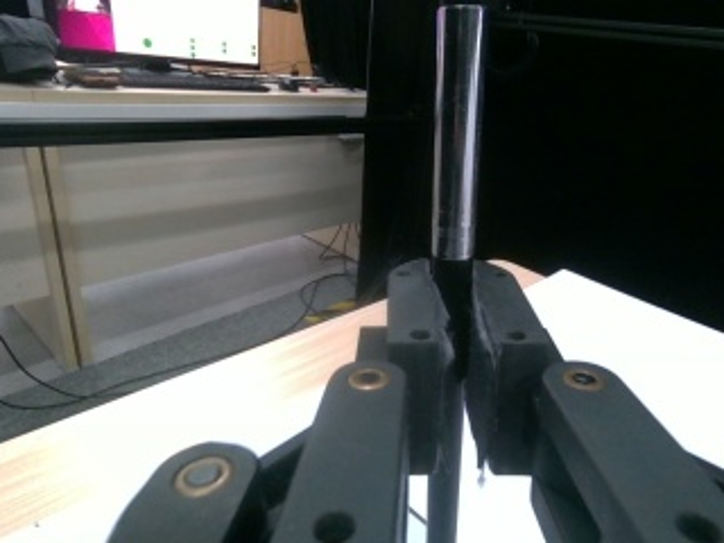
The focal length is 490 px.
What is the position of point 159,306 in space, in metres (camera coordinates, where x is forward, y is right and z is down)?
(1.717, -0.681, 0.118)

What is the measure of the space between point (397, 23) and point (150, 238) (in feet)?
2.902

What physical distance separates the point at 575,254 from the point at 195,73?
1294 millimetres

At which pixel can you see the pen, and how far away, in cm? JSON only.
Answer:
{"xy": [455, 136], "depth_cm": 8.7}

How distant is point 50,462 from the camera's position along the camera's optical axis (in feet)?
1.085

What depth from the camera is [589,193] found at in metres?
1.287

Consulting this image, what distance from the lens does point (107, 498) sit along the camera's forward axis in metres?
0.283

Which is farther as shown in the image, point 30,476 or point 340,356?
point 340,356

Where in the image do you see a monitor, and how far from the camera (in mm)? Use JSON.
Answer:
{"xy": [182, 28], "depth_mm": 1525}

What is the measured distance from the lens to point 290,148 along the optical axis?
1637 mm

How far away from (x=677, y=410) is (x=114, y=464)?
0.435 metres

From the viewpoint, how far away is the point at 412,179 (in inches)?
58.39

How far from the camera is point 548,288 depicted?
1.942ft

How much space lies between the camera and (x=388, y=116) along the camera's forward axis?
1353 mm

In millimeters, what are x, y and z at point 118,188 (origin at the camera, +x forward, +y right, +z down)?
(1305, -620, -212)

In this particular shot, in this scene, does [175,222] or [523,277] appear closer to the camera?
[523,277]

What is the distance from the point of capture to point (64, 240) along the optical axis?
1250mm

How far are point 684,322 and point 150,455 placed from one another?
559mm

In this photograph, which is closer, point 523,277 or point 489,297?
point 489,297
